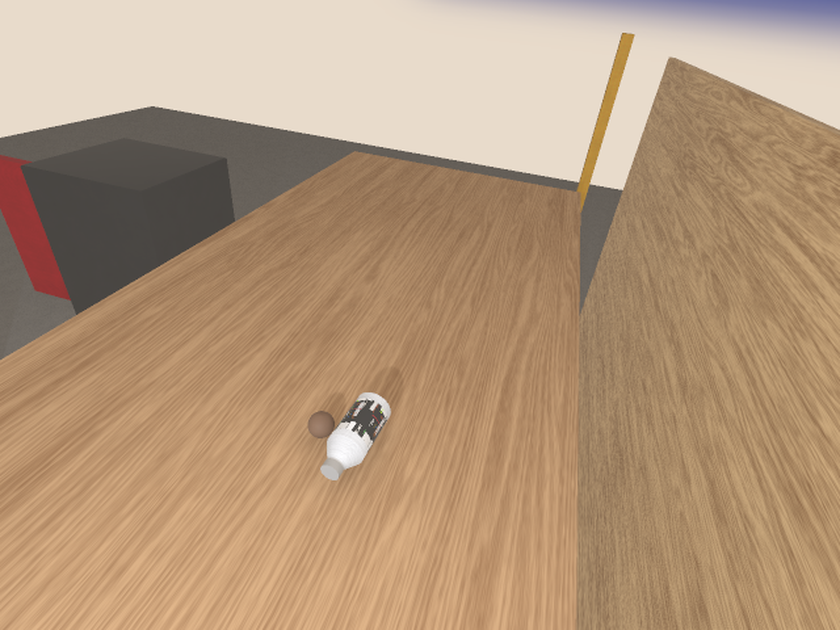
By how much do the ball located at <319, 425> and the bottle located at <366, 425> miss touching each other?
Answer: 0.011 metres
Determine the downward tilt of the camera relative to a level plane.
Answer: 34°
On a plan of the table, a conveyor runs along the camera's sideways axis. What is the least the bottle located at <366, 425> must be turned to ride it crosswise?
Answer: 17°
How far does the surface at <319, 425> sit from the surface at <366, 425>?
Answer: 0.078 metres
